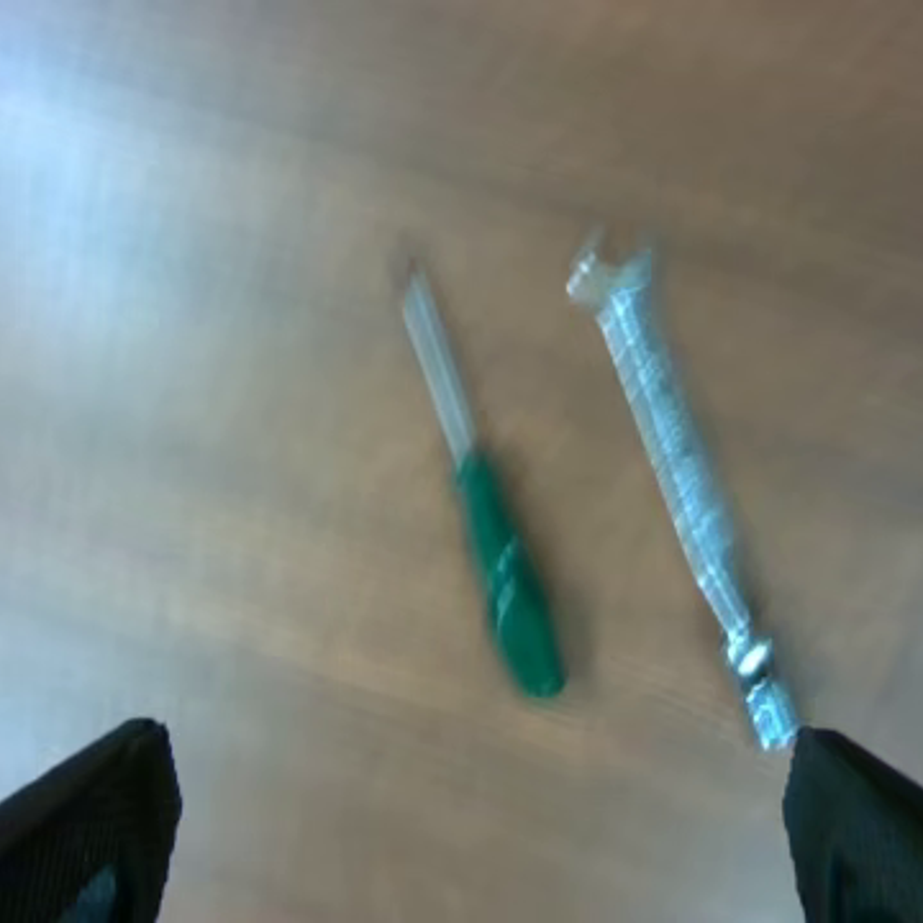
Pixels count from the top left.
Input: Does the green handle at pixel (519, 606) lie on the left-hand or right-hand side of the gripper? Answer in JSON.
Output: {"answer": "right"}
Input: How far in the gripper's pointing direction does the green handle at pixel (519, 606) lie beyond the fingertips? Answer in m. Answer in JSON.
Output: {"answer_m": 0.132}
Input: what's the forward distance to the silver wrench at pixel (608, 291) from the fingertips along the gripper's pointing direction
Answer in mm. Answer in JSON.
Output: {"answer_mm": 163}
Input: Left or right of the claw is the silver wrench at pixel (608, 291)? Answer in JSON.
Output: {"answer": "right"}
